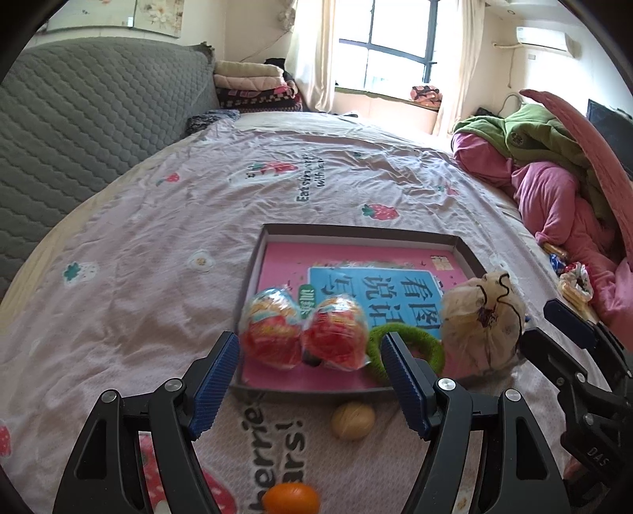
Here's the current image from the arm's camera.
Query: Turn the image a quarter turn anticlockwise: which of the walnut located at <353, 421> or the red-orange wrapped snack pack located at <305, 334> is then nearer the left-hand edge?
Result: The red-orange wrapped snack pack.
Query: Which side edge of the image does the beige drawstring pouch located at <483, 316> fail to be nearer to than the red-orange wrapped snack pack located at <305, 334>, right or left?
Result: Left.
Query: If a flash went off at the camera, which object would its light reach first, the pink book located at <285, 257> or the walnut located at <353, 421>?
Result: The walnut.
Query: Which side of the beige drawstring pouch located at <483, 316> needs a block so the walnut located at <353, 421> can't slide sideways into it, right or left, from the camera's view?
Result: Left.
